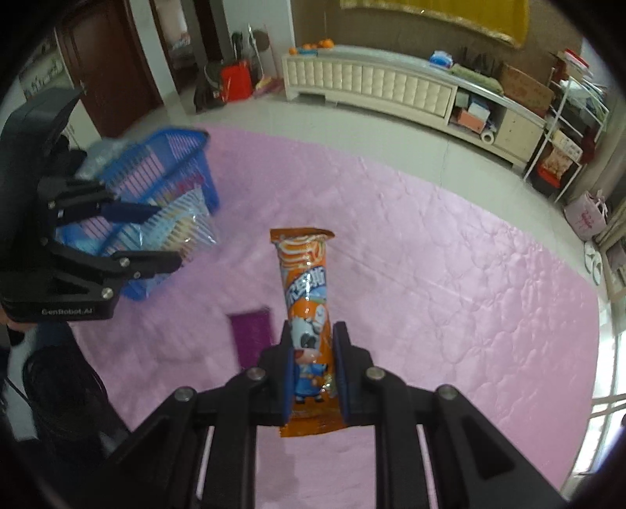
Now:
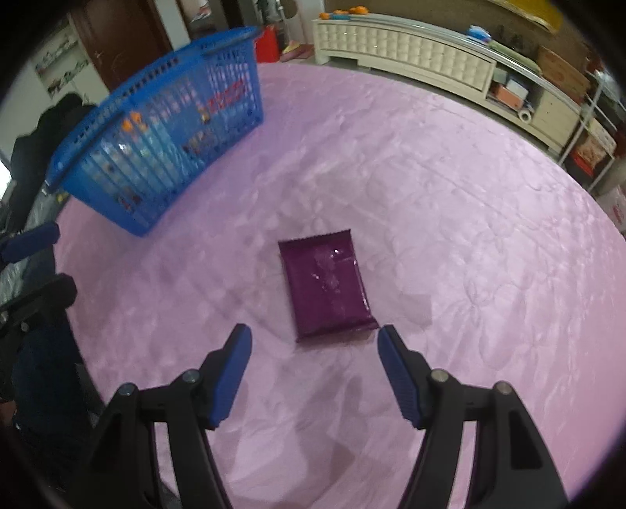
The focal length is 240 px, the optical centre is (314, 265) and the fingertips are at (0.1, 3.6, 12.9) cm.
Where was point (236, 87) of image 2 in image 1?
[191, 184]
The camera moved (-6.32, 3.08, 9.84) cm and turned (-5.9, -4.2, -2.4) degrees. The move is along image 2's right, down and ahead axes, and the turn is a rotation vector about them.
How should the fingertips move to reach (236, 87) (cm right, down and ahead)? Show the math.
Match in image 1: (191, 184)
Lens distortion: too large to triangulate
Estimated depth ≈ 18.2 cm
Right of the camera ≈ -7.8 cm
Down from the camera ≈ -17.9 cm
Offset = (right, down, depth) − fingertips = (-7.8, -17.9, 18.2) − (0.1, 3.6, 12.9) = (-7.9, -21.5, 5.3) cm
Between the fingers? no
